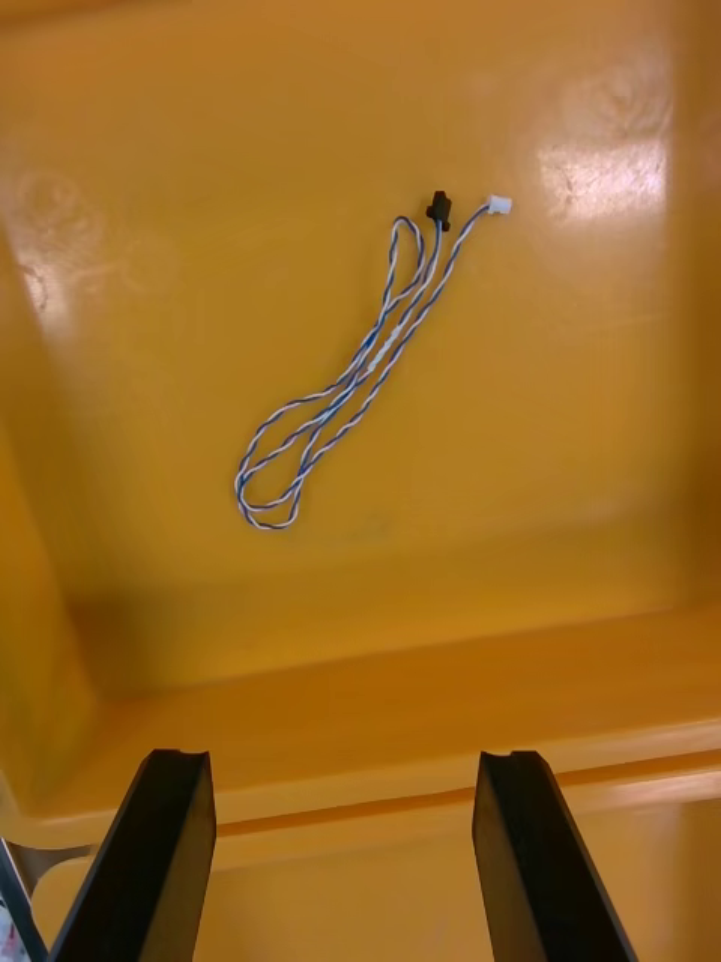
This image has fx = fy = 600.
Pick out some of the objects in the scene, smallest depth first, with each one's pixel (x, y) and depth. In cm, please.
blue and white cable: [278, 514]; 25.8 cm
yellow plastic bin: [518, 543]; 26.5 cm

